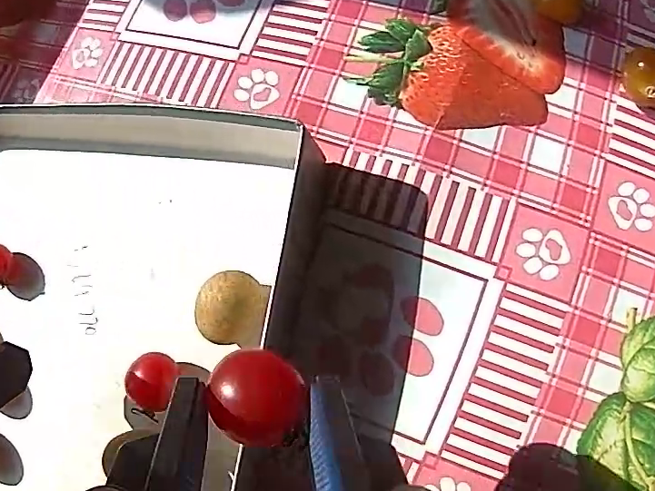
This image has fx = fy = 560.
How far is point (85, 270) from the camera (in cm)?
23.3
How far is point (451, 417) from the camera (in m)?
0.181
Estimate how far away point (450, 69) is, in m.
0.201
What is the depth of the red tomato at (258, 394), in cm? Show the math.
Physical span: about 2.1 cm
Edge pixels: (235, 440), (278, 355)
Span in the image = sqrt((278 - 235)^2 + (440 - 355)^2) = 95 px
Depth = focal length * physical span / span in the image = 560 * 2.1 / 95 = 12.4 cm
